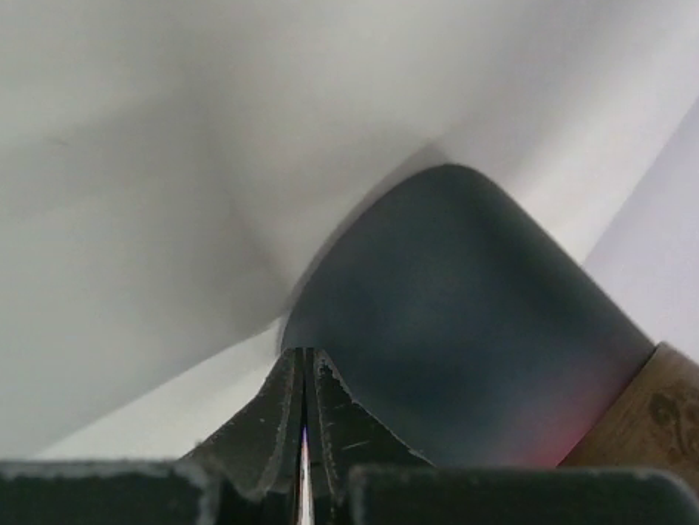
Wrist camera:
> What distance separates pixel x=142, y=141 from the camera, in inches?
3.4 inches.
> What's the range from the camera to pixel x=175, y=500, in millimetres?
32 millimetres.
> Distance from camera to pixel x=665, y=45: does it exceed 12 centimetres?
Yes.
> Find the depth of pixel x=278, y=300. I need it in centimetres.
15.0 centimetres.
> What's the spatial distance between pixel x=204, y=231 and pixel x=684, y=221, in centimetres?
48.7 centimetres.
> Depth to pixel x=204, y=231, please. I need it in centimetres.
11.0 centimetres.
